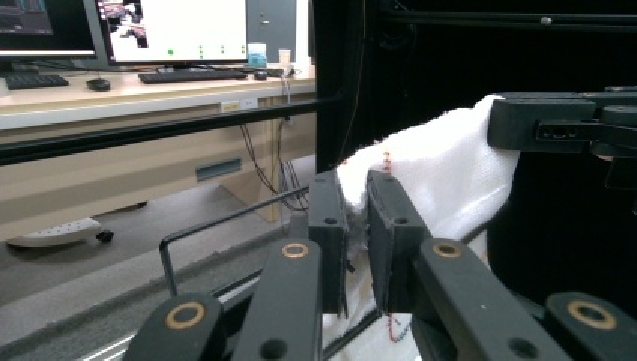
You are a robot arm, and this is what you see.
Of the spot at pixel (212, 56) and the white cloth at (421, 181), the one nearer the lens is the white cloth at (421, 181).
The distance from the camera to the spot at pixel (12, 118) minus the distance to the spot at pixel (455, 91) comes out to -28.1 centimeters.
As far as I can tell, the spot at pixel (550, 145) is 14.9 centimeters from the camera.
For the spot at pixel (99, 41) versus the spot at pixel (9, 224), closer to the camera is the spot at pixel (9, 224).
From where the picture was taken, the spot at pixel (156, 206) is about 182.9 centimeters away.
